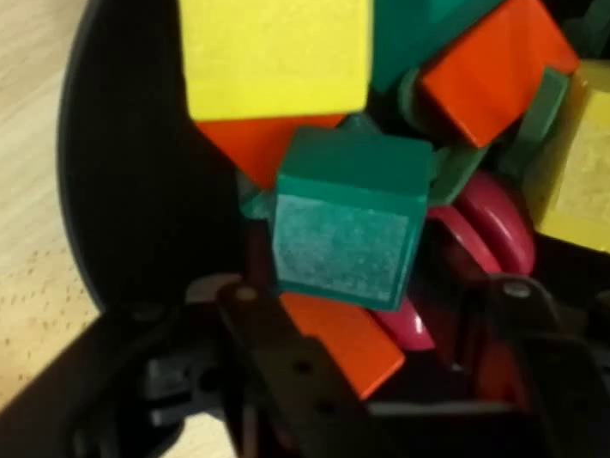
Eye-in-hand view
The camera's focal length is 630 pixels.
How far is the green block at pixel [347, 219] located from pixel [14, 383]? About 16.8 centimeters
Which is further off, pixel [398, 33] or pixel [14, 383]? Pixel [14, 383]
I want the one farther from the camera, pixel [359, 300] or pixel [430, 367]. Pixel [430, 367]
